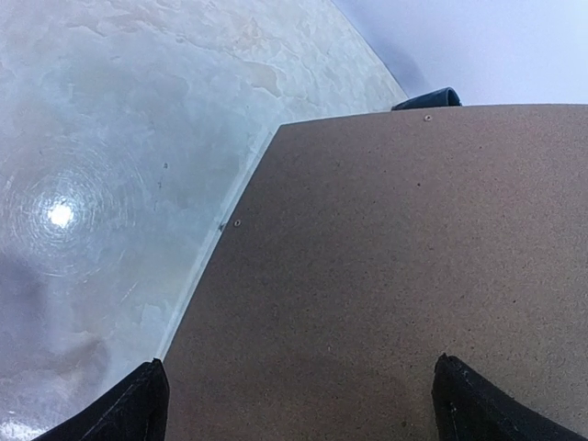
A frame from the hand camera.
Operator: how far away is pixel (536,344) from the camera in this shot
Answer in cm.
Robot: Approximately 7.5 centimeters.
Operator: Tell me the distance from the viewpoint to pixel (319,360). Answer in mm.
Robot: Approximately 114 millimeters.
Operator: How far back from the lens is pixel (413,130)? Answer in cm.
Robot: Approximately 16.3 centimeters.
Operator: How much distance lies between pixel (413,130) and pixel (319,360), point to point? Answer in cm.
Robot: Approximately 12.6 centimeters.
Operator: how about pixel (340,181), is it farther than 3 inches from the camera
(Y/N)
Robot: Y.
